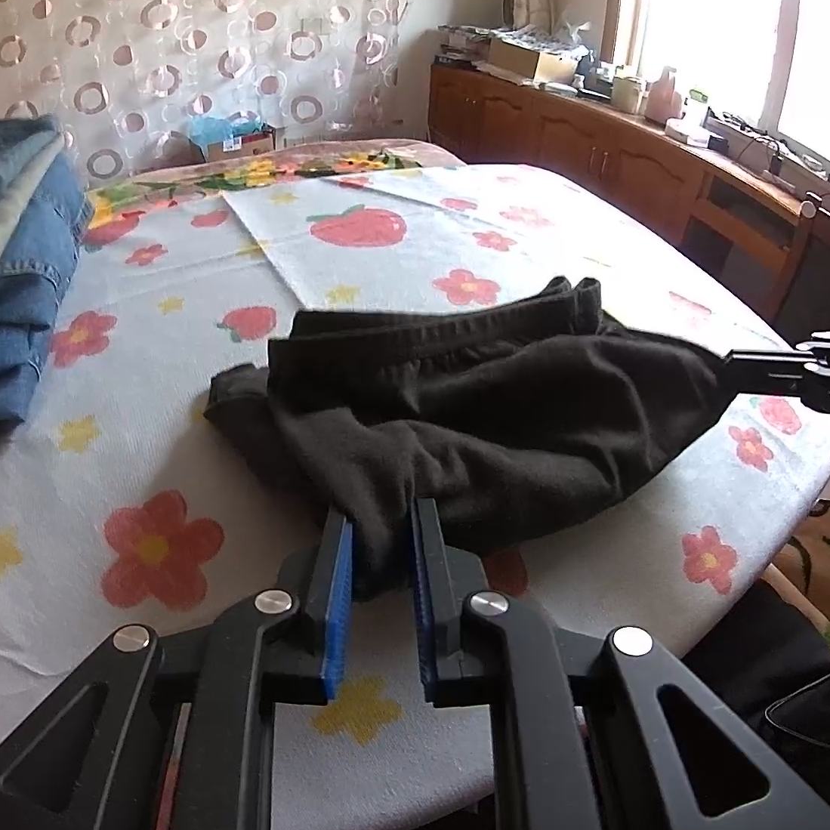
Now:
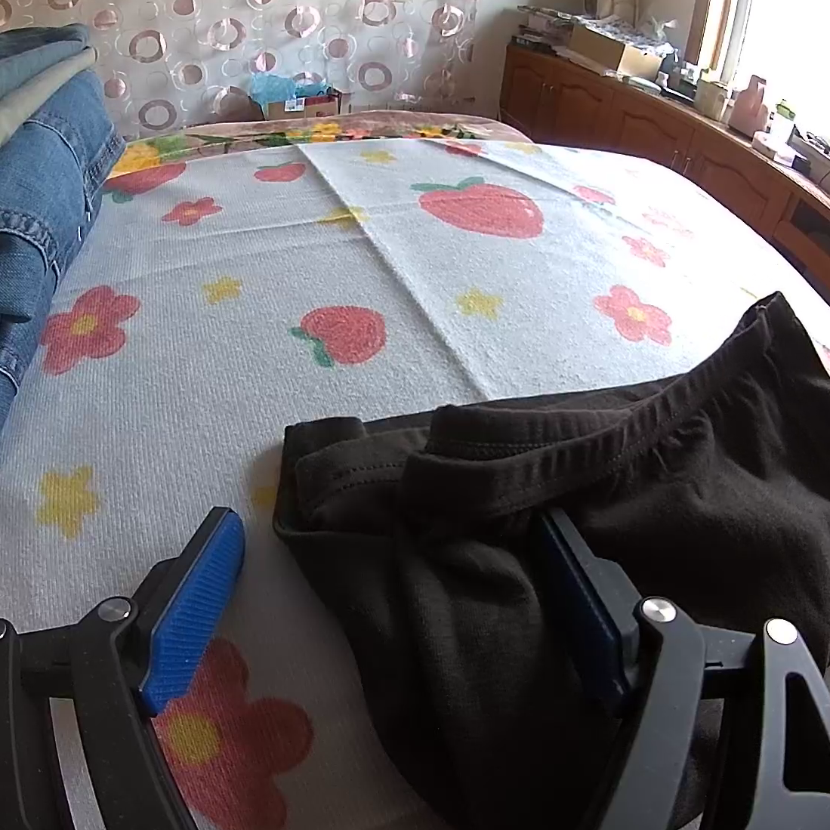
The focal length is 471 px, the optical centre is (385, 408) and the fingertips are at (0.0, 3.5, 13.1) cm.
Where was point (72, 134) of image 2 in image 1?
[60, 205]
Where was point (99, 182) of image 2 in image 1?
[79, 237]
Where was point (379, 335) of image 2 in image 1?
[272, 321]
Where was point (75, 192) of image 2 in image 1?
[68, 246]
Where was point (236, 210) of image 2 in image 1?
[177, 250]
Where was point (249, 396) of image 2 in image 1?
[190, 363]
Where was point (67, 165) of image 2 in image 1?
[61, 227]
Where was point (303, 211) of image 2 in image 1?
[225, 246]
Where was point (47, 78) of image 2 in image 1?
[38, 164]
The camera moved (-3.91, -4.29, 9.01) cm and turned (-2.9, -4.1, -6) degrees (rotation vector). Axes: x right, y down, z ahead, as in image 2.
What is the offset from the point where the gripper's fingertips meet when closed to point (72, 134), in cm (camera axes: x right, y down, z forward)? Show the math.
Same point in image 1: (60, 205)
Lens distortion: too large to triangulate
Depth ~ 15.5 cm
Right of the camera ~ -14.6 cm
Down from the camera ~ -12.7 cm
Offset = (right, down, depth) - fingertips = (-14.6, -12.7, 15.5) - (0.0, 3.5, 13.1) = (-14.6, -16.2, 2.4) cm
Between the fingers? no
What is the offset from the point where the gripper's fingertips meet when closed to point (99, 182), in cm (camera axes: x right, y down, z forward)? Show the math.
Same point in image 1: (79, 237)
Lens distortion: too large to triangulate
Depth ~ 19.3 cm
Right of the camera ~ -15.1 cm
Down from the camera ~ -11.9 cm
Offset = (right, down, depth) - fingertips = (-15.1, -11.9, 19.3) - (0.0, 3.5, 13.1) = (-15.1, -15.4, 6.2) cm
Between the fingers? no
